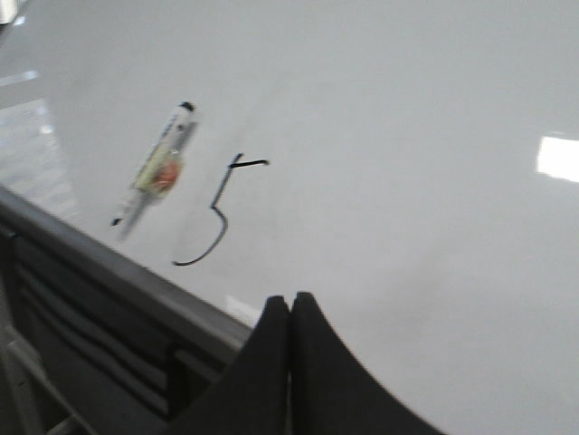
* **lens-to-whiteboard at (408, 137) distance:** 0.32 meters
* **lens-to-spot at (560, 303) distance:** 0.24 meters
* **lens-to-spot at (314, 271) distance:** 0.32 meters
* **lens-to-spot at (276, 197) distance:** 0.37 meters
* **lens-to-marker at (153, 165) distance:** 0.42 meters
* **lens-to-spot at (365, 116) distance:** 0.35 meters
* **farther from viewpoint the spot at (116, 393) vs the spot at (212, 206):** the spot at (116, 393)
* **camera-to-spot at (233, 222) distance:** 0.38 meters
